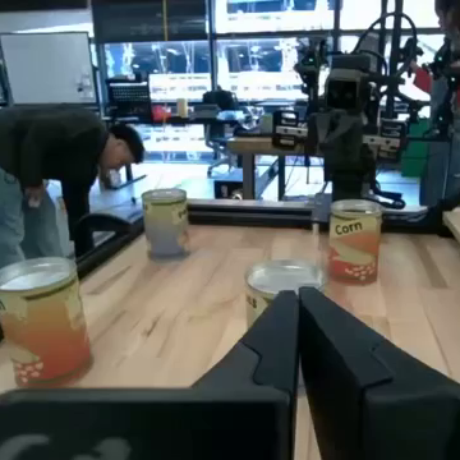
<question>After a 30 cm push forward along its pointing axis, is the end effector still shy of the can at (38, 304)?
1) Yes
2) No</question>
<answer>2</answer>
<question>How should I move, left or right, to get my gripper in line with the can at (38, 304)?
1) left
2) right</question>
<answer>1</answer>
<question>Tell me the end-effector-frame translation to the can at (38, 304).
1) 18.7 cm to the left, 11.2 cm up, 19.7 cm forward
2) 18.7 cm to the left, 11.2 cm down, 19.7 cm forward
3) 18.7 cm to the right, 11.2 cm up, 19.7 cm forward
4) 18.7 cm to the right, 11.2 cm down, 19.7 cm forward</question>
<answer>2</answer>
